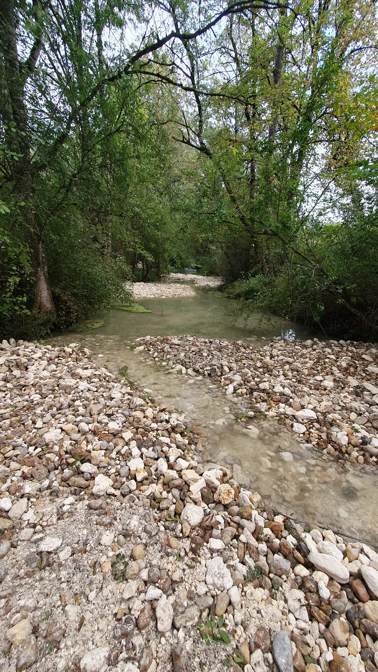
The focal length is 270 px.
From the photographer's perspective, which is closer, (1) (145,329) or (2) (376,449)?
(2) (376,449)

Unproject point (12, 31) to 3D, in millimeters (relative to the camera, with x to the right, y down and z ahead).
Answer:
(-2302, -3959, 3527)

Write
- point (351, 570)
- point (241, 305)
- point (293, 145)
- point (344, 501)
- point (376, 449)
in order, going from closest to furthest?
point (351, 570)
point (344, 501)
point (376, 449)
point (293, 145)
point (241, 305)

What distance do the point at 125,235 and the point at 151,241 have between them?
5.51m

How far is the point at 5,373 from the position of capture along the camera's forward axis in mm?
3438

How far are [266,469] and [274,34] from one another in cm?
991

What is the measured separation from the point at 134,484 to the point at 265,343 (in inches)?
164

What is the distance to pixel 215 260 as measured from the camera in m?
15.3

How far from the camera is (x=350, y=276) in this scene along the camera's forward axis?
4.59 m

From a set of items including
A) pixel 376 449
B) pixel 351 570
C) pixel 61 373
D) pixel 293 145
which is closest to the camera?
pixel 351 570

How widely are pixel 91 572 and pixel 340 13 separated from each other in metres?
11.1

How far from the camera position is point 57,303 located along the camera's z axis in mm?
5707

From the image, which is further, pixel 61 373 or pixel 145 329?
pixel 145 329

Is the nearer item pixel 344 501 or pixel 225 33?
pixel 344 501

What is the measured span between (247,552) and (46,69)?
6.10 metres

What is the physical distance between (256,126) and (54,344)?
747cm

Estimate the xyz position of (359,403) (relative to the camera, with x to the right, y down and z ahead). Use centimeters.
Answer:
(194, 77, 308)

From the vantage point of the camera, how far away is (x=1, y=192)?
160 inches

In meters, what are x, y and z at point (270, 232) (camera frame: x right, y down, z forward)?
(1.47, -1.86, 4.88)

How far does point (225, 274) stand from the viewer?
14070 millimetres

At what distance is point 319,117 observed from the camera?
4277 millimetres

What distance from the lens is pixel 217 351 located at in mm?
4891

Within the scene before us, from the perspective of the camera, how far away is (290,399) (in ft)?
10.6
